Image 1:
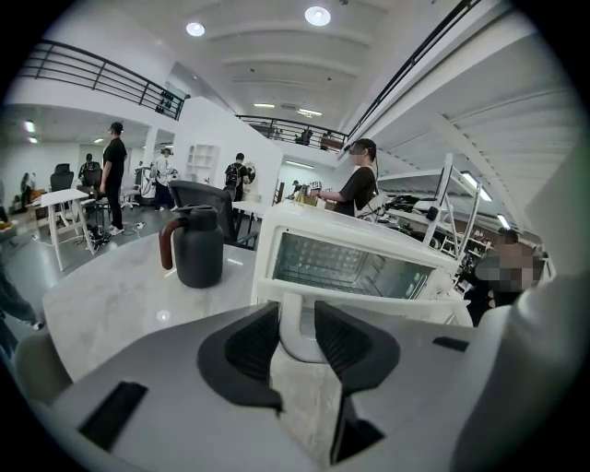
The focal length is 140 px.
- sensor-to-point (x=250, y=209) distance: 150 centimeters
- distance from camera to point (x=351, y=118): 429 centimeters
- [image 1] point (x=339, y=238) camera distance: 18 centimeters
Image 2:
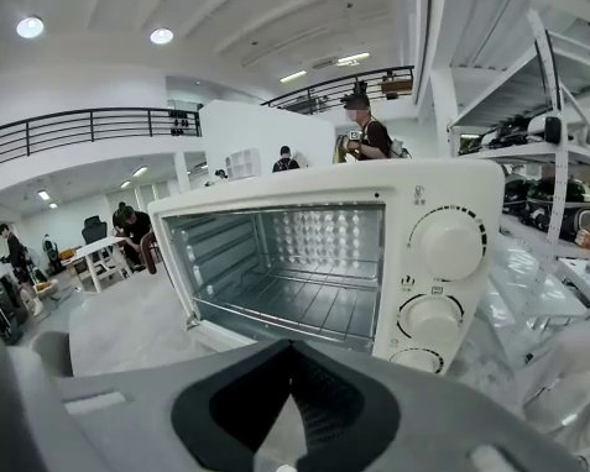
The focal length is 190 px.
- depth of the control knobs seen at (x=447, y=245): 9 centimeters
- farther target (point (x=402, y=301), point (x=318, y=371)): point (x=402, y=301)
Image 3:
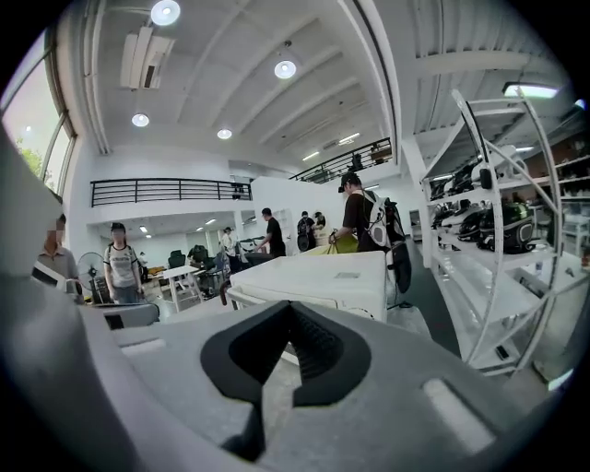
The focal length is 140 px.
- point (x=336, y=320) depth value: 7 centimeters
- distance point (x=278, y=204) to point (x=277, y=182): 83 centimeters
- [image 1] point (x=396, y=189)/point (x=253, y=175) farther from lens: point (x=253, y=175)
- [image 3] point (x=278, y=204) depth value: 488 centimeters
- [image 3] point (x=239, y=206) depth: 537 centimeters
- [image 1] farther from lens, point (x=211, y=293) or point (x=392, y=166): point (x=392, y=166)
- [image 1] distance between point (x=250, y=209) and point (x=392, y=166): 376 centimeters
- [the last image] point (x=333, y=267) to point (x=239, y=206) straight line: 563 centimeters
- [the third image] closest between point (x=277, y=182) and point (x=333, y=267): point (x=333, y=267)
